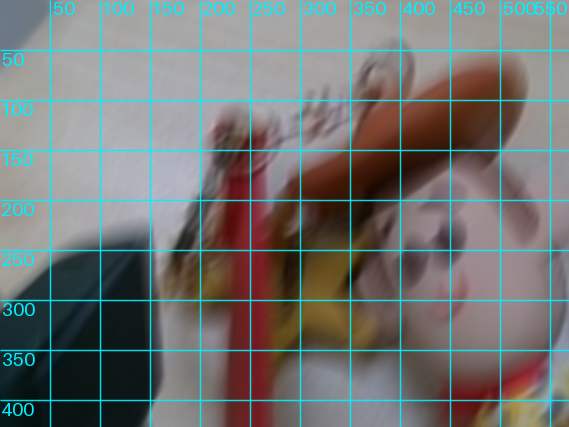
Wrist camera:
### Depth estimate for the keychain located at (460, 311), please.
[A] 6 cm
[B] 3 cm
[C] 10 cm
[C]

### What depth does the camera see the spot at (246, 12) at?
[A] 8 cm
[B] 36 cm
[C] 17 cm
[C]

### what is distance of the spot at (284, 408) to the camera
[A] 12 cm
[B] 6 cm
[A]

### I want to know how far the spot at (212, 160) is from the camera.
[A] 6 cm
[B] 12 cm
[B]

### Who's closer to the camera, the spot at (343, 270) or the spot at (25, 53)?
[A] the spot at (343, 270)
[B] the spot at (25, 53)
[A]

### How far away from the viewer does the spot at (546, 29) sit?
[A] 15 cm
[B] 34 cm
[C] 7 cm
[A]

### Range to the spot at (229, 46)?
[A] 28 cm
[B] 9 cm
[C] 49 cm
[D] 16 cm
[D]

